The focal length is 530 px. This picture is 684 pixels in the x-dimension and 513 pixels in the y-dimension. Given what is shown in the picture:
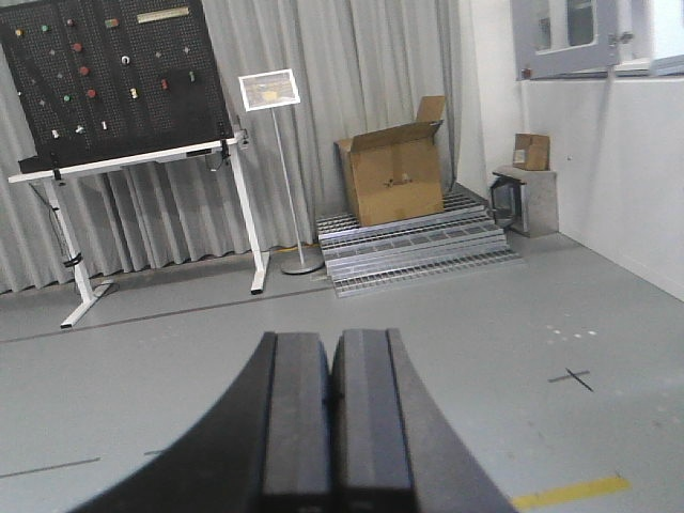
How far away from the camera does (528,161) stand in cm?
298.7

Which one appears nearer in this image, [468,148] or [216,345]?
[216,345]

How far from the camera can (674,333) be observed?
72.81 inches

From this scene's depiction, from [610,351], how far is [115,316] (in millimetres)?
2388

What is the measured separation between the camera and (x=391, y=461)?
0.264 feet

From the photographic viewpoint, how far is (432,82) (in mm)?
3366

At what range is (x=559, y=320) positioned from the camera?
2083 millimetres

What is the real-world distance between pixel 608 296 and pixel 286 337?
238.5cm

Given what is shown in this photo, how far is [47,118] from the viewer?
2.65 meters

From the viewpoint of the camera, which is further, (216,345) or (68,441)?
(216,345)

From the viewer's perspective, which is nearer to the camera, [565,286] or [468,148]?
[565,286]

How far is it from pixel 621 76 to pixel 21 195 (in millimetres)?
3449

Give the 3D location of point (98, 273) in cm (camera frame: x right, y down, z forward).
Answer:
(-155.7, 26.8, 357.8)

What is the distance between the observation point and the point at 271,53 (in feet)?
10.68

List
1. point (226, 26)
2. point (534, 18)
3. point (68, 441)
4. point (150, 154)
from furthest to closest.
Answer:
point (226, 26), point (150, 154), point (534, 18), point (68, 441)

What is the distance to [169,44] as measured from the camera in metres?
2.58

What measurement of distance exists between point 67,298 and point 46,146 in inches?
43.50

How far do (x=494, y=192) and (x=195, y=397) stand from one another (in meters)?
2.05

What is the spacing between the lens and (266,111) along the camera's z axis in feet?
10.96

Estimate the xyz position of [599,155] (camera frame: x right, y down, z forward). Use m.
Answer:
(1.262, -0.365, 2.483)

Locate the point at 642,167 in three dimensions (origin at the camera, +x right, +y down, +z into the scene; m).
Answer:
(1.276, -0.270, 2.160)

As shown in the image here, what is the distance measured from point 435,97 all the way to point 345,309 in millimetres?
1361

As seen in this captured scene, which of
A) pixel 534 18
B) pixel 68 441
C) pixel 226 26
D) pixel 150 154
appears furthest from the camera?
pixel 226 26
